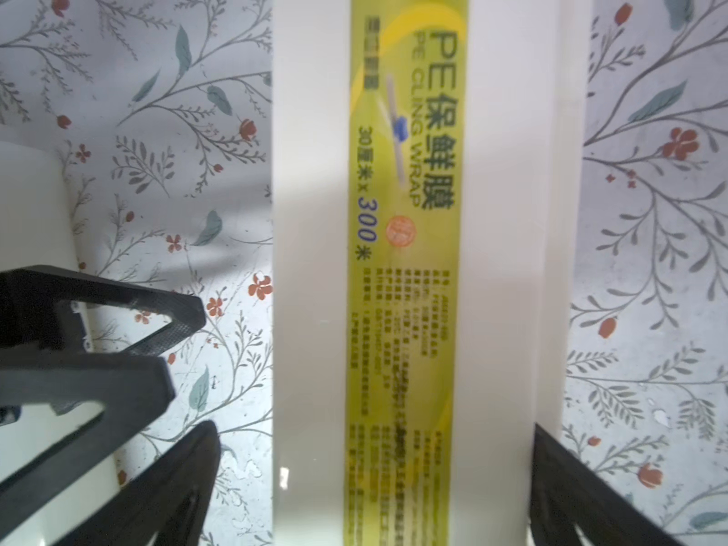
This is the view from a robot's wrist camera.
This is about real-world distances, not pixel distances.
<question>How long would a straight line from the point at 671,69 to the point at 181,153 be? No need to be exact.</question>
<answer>28 centimeters</answer>
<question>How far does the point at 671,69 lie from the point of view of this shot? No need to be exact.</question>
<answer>15 centimeters</answer>
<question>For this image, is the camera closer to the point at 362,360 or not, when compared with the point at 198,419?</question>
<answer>yes</answer>
